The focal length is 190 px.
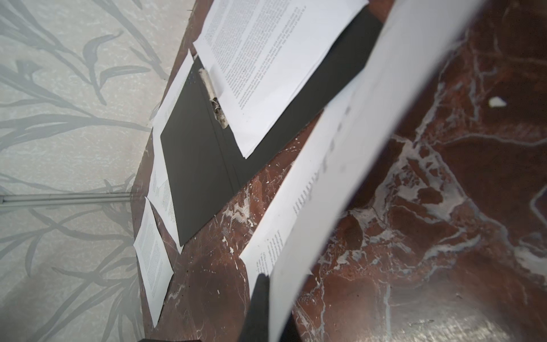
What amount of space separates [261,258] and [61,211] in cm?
90.5

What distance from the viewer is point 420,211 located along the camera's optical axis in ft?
0.476

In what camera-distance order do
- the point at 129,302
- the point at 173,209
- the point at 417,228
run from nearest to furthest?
the point at 417,228 → the point at 173,209 → the point at 129,302

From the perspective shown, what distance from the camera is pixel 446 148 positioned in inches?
5.36

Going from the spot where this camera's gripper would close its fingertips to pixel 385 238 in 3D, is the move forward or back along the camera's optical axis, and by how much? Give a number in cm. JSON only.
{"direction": "forward", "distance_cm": 6.6}

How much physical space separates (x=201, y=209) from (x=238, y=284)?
151mm

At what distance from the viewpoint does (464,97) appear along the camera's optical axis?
131 millimetres

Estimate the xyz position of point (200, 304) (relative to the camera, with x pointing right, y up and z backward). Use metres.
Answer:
(-0.127, -0.239, -0.373)

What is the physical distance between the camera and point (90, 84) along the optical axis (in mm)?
510

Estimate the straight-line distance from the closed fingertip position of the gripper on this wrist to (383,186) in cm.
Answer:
12.7

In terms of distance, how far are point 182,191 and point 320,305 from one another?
14.22 inches

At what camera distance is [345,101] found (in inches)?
7.39

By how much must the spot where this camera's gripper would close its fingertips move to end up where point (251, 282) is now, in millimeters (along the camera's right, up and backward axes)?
(-20, -95, -179)

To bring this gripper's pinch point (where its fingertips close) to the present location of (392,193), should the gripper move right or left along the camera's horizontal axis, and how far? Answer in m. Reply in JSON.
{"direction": "right", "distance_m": 0.105}

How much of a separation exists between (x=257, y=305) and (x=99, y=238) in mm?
966

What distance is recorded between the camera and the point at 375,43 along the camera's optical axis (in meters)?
0.171

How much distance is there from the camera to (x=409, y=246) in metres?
0.149

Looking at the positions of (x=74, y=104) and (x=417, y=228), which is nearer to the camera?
(x=417, y=228)

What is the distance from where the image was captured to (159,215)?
21.76 inches

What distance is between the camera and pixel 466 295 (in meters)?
0.127

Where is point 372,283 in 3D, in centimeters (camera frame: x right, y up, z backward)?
(9.2, -9.0, -16.6)

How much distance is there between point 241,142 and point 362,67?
179mm

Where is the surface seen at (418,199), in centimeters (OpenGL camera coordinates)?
(11.6, -1.9, -14.6)

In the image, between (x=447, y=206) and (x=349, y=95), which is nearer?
(x=447, y=206)

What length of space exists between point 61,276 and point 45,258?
7.9cm

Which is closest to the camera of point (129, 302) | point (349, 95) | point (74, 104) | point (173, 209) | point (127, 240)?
point (349, 95)

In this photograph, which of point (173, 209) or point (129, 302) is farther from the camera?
point (129, 302)
